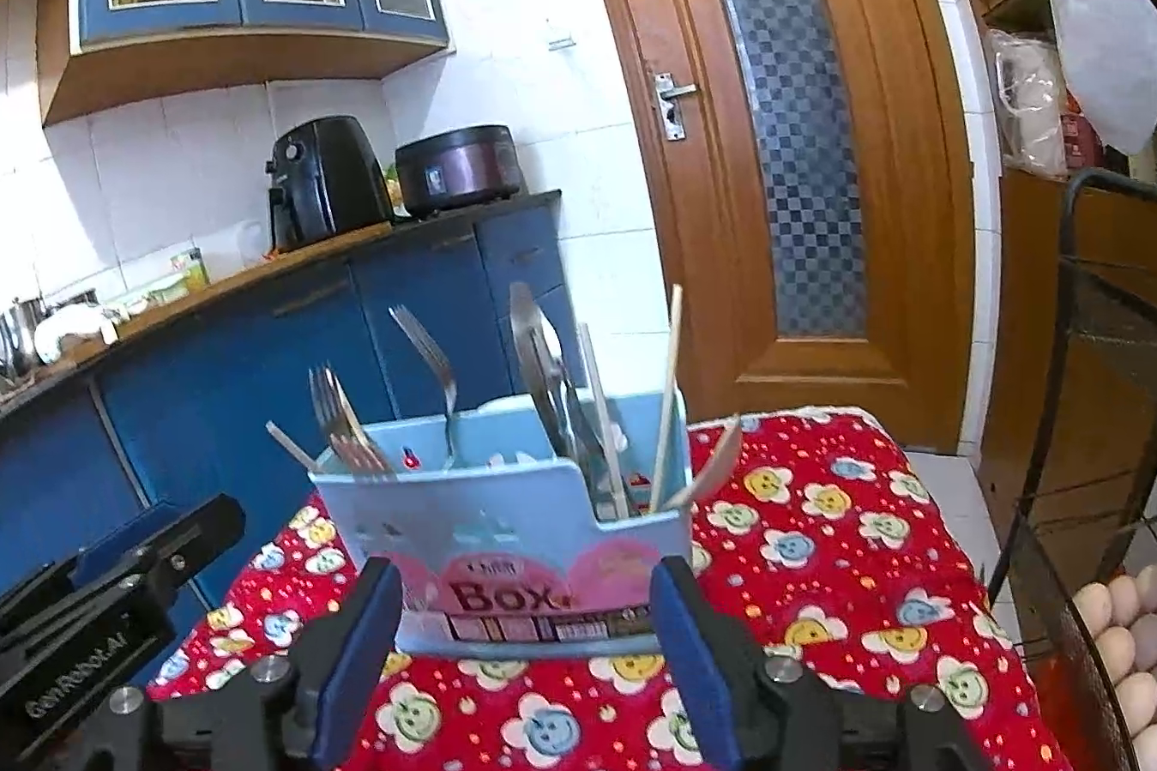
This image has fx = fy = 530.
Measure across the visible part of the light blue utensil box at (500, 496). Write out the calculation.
Physical size ≈ 14.6 cm
Opposite edges: (496, 401), (508, 658)
Size in pixels = √((508 − 496)² + (658 − 401)²) = 257 px
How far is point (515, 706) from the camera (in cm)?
25.2
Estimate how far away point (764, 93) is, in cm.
97.4
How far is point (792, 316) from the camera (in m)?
1.226
